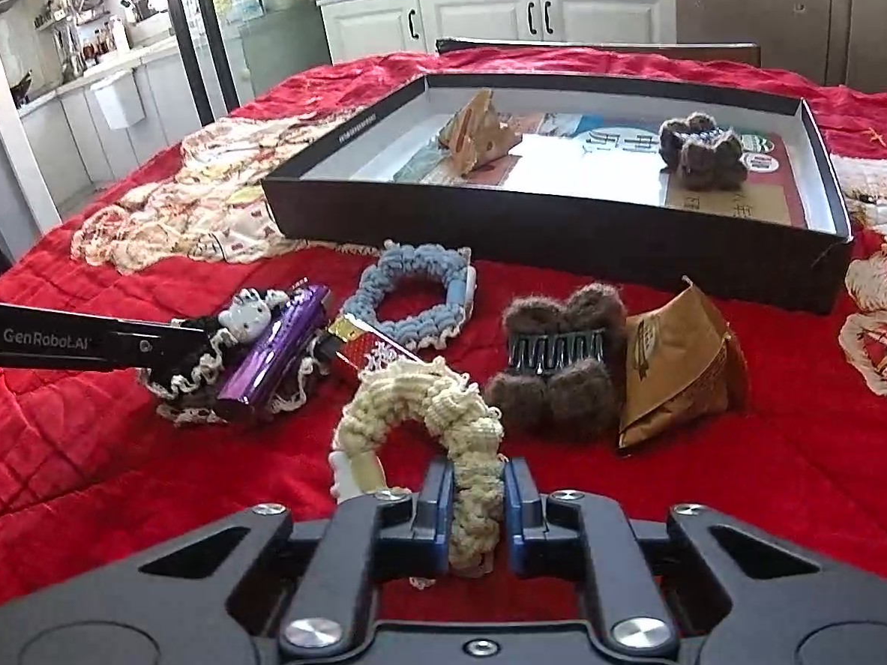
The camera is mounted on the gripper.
Q1. If I flick the brown wrapper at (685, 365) sideways toward whichever left-or-right border of the image is farthest, does it go right or left?
a. left
b. right
A1. a

Q2. Laying a cloth over one half of the frame, right or left, which half leaves the brown wrapper uncovered?
a. left
b. right
A2. a

